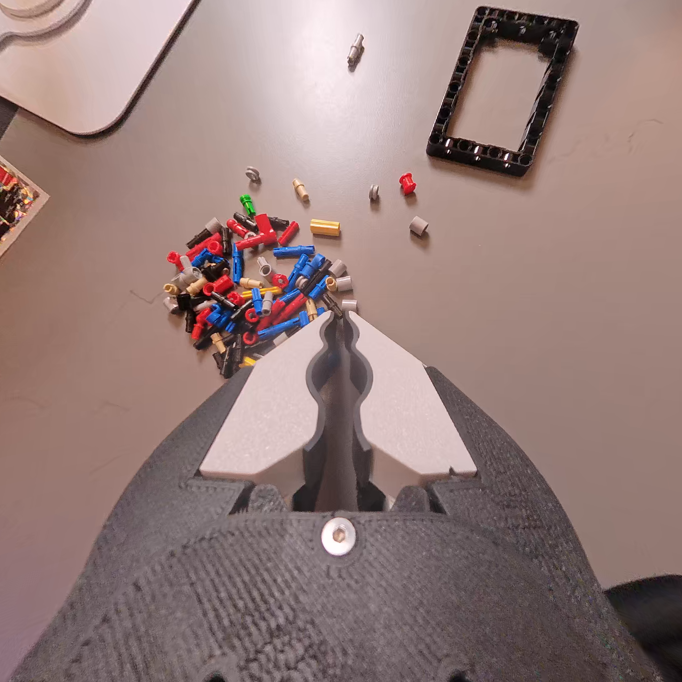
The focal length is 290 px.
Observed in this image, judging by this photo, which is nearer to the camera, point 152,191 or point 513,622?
point 513,622

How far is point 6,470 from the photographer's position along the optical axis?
0.173 meters

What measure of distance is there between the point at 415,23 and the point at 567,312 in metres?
0.195

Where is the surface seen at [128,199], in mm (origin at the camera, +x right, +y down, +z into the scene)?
(-137, -92, 185)

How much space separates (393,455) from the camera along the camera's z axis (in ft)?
0.223

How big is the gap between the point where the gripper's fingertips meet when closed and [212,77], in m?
0.182

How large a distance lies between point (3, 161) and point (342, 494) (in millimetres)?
316

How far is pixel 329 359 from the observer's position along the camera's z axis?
0.510 ft

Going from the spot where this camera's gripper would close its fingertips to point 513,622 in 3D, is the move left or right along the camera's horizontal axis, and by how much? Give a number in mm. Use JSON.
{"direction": "right", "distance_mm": 25}

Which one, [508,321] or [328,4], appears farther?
[328,4]

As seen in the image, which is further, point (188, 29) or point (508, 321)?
point (188, 29)

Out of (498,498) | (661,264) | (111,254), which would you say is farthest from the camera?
(111,254)

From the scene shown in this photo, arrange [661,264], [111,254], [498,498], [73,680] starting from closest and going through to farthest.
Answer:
[73,680]
[498,498]
[661,264]
[111,254]

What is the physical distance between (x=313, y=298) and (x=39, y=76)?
0.255 m

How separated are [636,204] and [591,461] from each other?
0.134 metres

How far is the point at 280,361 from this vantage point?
3.84 inches

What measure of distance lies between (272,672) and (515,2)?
29.8 cm

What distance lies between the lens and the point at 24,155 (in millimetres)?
198

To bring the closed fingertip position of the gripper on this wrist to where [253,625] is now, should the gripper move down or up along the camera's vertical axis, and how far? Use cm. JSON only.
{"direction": "down", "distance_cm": 5.5}

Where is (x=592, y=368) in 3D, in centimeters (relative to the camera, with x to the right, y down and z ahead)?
(12.6, 1.4, 14.3)

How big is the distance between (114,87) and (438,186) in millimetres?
224

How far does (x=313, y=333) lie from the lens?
112 millimetres

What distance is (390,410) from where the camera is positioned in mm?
80

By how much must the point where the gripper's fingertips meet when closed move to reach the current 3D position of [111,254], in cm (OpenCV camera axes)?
(-14.6, -4.1, 2.9)

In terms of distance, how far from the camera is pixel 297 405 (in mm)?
82

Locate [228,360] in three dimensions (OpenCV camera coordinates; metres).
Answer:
(-0.062, 0.010, 0.158)

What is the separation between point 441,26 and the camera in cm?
17.3
